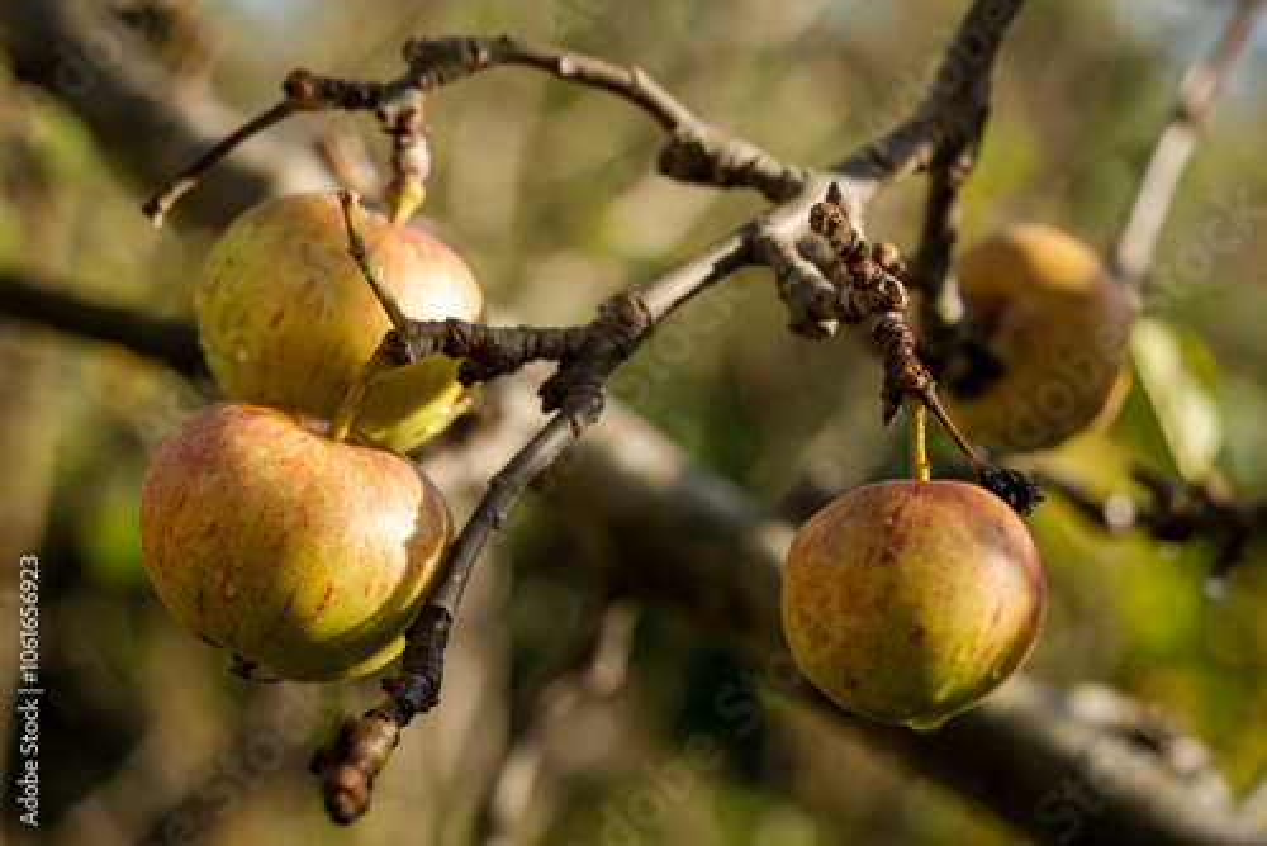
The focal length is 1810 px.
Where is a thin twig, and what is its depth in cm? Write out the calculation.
Position in the image: (206, 160)
Edge pixels: (145, 214), (290, 102)
Span in pixels = sqrt((290 - 145)**2 + (214 - 102)**2) = 183 px
Real span ~ 3.9 cm
Depth = focal length * real span / span in pixels = 1810 * 3.9 / 183 = 38.6 cm
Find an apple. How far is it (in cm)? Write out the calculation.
Position in the image: (290, 540)
Edge pixels: (150, 469), (421, 604)
Span in pixels = sqrt((421 - 150)**2 + (604 - 469)**2) = 303 px
Real span ~ 5.8 cm
Depth = focal length * real span / span in pixels = 1810 * 5.8 / 303 = 34.6 cm
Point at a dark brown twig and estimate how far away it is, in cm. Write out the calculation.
Position in the image: (900, 343)
Edge pixels: (814, 206), (1019, 512)
Span in pixels = sqrt((1019 - 814)**2 + (512 - 206)**2) = 368 px
Real span ~ 6.6 cm
Depth = focal length * real span / span in pixels = 1810 * 6.6 / 368 = 32.5 cm
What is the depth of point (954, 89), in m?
0.428
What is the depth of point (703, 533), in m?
0.562
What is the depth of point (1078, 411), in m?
0.535
